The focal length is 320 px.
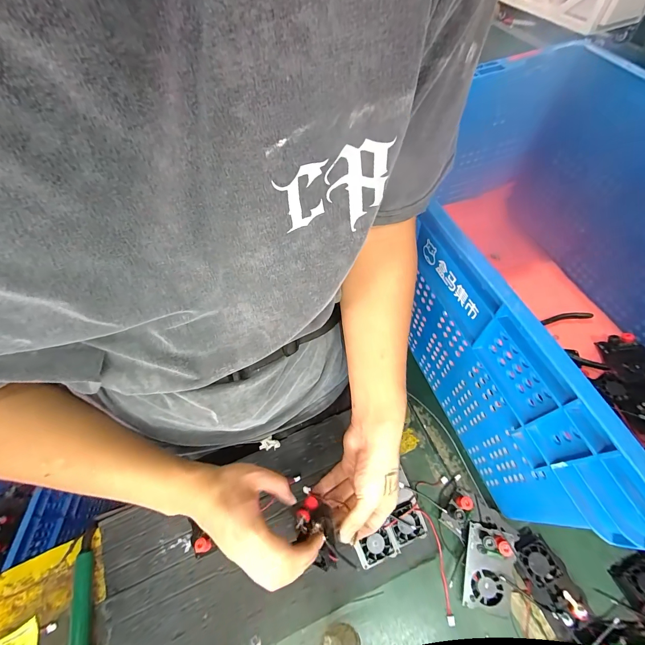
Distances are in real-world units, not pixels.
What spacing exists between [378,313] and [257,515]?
23.8cm

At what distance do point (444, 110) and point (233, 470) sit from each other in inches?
14.82

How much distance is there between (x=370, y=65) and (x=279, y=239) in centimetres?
11.0

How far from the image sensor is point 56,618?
0.43 m

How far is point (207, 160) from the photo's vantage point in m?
0.17

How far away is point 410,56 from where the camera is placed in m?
0.17

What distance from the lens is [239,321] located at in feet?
0.93

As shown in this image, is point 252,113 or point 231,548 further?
point 231,548

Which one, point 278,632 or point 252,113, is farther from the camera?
point 278,632

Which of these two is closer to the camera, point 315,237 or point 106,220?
point 106,220

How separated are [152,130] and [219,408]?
0.24 meters

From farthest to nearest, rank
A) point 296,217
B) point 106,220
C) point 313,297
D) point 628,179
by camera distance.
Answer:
point 628,179
point 313,297
point 296,217
point 106,220

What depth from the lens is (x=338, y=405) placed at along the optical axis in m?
0.54

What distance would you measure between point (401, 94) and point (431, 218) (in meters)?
0.18

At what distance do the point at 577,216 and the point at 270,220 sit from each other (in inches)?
25.04

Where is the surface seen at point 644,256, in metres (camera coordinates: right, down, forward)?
(0.507, -0.105, 0.506)

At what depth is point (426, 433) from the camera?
511 mm

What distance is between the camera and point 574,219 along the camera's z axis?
1.938 feet

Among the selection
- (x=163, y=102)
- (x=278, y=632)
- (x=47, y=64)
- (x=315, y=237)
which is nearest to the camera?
(x=47, y=64)

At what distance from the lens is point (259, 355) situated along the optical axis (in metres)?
0.29

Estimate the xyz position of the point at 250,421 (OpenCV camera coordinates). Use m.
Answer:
(-0.077, 0.107, 0.343)

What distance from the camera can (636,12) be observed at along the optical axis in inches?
40.61

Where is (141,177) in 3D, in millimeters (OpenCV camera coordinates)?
(-93, -75, 165)
